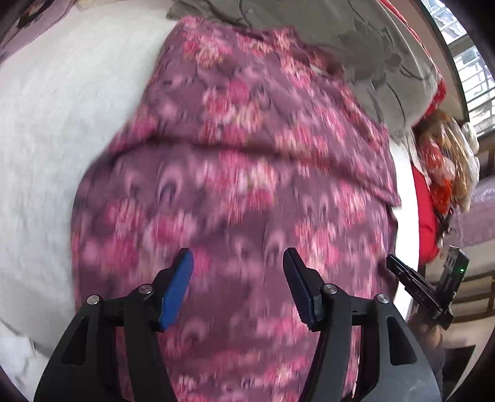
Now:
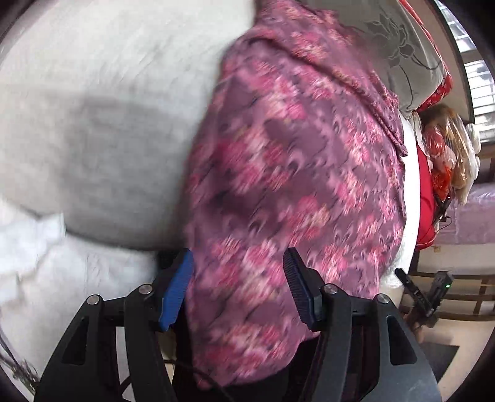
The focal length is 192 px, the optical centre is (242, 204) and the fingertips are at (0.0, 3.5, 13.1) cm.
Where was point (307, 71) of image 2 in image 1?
[222, 169]
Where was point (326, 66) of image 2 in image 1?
[261, 141]
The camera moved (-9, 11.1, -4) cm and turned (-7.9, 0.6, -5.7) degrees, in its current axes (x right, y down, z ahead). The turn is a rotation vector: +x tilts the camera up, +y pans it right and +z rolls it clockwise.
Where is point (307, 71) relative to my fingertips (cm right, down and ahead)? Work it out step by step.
In image 1: (222, 169)
Lens distortion: too large to triangulate
Depth ~ 17.7 cm
Right of the camera ~ 7.7 cm
Down from the camera ~ -15.6 cm
Offset = (right, down, depth) - fingertips = (7.7, -15.6, 17.7) - (0.0, 3.5, 13.1) = (7.7, -19.1, 4.6) cm
Between the fingers? no
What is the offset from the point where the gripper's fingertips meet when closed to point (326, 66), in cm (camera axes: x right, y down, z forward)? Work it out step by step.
In image 1: (261, 141)
Lens distortion: too large to triangulate
Depth ~ 18.7 cm
Right of the camera ~ 11.3 cm
Down from the camera ~ -18.4 cm
Offset = (right, down, depth) - fingertips = (11.3, -18.4, 18.7) - (0.0, 3.5, 13.1) = (11.3, -21.9, 5.6) cm
Between the fingers? no
